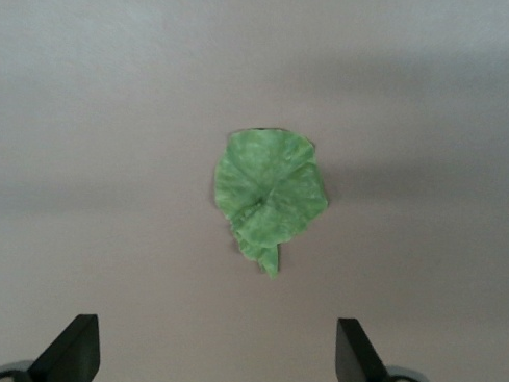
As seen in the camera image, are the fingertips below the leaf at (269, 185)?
yes
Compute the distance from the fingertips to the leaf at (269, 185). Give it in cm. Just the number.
22.5
